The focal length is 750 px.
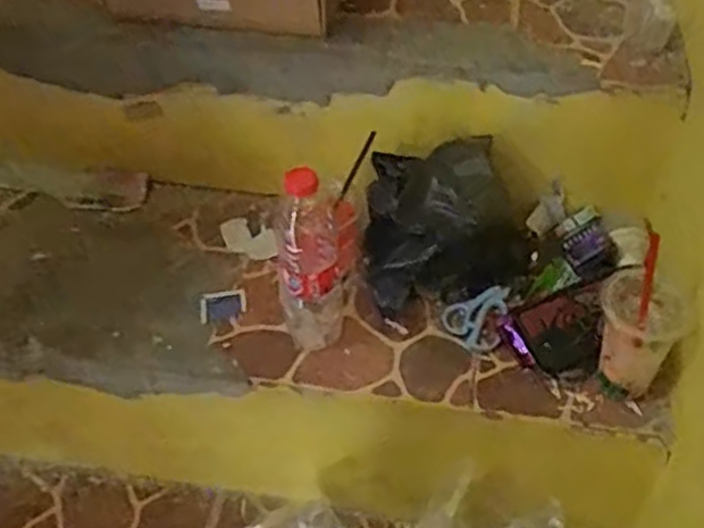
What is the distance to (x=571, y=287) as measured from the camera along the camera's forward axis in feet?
2.92

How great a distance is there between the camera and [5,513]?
3.416ft

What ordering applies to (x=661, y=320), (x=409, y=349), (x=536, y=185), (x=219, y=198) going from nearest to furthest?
(x=661, y=320), (x=409, y=349), (x=536, y=185), (x=219, y=198)

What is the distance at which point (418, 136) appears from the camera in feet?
3.16

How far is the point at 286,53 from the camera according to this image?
980 millimetres

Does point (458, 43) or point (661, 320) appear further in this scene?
point (458, 43)

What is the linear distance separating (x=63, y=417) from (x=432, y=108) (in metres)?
0.61

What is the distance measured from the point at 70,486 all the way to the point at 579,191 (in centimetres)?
76.8

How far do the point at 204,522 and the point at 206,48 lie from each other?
2.144ft

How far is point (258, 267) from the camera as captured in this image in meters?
0.98

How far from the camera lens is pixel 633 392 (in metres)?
0.78

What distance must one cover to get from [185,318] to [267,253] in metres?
0.14

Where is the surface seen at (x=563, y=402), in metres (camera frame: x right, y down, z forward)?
(0.231, 0.151, 0.808)

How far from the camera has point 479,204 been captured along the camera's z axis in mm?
880

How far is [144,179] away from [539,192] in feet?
1.79

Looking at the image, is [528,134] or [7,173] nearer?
[528,134]

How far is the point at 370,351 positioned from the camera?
86.8 cm

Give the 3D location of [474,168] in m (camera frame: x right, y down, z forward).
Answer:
(0.147, -0.114, 0.888)

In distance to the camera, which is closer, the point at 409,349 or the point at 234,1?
the point at 409,349

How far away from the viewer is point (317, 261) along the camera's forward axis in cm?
82.4

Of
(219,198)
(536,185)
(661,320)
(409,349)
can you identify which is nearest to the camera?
(661,320)

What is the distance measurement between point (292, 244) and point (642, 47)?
510 mm

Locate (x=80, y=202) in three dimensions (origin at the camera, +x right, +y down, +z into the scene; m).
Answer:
(-0.368, -0.086, 1.082)
